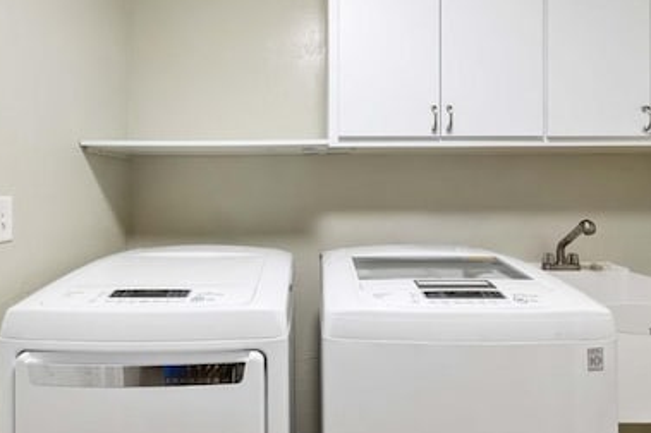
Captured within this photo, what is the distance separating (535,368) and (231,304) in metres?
0.74

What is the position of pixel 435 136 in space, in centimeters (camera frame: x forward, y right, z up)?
(166, 38, 28)

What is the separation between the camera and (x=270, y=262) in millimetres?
1529

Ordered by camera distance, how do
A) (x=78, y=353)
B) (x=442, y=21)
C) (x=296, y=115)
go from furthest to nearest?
1. (x=296, y=115)
2. (x=442, y=21)
3. (x=78, y=353)

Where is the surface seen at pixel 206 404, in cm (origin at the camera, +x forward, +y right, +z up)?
(106, -27, -42)

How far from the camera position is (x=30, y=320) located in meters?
1.04

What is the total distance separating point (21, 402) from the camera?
1036mm

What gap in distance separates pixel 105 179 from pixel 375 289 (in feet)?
3.75

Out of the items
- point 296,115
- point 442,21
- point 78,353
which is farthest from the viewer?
point 296,115

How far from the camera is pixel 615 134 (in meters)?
1.67

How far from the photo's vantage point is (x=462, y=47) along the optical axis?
162cm

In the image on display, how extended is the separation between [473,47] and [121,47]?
139 cm

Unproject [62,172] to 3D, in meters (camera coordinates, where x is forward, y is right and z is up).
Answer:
(1.44, -0.83, 0.14)

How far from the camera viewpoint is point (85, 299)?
111 centimetres

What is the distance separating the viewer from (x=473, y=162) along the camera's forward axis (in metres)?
2.07

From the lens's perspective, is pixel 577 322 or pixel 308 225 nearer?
pixel 577 322

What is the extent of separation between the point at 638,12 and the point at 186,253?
1776mm

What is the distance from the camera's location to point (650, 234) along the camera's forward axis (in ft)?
6.91

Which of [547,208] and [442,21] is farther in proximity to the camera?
[547,208]

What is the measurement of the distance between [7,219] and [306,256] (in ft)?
3.83

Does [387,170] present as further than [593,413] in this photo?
Yes

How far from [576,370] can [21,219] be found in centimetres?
146

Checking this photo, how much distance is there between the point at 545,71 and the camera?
165 centimetres
